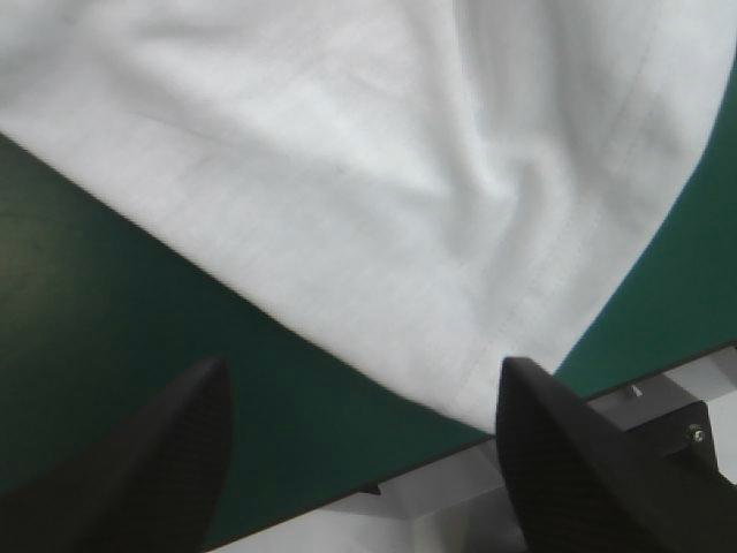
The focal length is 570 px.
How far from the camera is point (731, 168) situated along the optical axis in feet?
0.627

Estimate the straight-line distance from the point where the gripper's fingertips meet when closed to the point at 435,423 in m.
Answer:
0.085

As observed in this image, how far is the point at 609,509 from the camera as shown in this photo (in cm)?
7.2

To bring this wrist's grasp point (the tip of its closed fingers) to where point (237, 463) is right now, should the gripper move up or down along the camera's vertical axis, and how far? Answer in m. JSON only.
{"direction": "down", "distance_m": 0.039}

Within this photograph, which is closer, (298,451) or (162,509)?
(162,509)

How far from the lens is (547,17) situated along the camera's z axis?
0.547 ft

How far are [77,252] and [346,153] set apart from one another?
80 mm

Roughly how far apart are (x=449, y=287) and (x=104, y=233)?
0.104 meters

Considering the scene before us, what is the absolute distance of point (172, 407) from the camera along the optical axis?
0.306 ft

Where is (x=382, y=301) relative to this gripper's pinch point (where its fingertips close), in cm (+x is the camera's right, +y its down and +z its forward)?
(0.4, -1.5, 6.0)

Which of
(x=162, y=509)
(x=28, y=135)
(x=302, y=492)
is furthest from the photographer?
(x=302, y=492)

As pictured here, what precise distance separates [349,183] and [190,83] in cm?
5.1

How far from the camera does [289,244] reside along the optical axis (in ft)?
0.554

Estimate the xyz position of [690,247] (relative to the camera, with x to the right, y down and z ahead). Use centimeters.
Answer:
(11.1, 0.0, 19.6)

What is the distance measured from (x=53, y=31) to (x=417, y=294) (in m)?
0.123

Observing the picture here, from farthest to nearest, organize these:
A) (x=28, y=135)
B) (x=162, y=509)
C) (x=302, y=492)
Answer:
(x=302, y=492) → (x=28, y=135) → (x=162, y=509)

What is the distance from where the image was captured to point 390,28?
160 millimetres

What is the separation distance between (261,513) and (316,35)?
0.506 feet

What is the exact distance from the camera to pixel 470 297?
186 millimetres

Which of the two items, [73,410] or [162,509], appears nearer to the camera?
[162,509]

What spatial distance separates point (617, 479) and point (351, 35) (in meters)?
0.128

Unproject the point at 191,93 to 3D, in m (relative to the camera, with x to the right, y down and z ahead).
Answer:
(-0.046, -0.041, 0.153)

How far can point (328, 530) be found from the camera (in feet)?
0.662

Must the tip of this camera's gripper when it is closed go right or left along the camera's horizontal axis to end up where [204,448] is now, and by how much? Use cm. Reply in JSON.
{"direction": "left", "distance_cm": 3.0}

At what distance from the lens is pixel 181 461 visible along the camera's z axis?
9.1 cm

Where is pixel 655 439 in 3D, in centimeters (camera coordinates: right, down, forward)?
(10.9, 7.2, 21.5)
